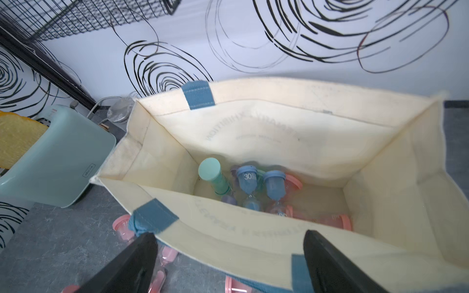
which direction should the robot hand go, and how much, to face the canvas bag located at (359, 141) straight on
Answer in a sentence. I'd say 15.1 cm right and 0.6 cm up.
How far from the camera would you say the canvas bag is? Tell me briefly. Around 19.4 cm.
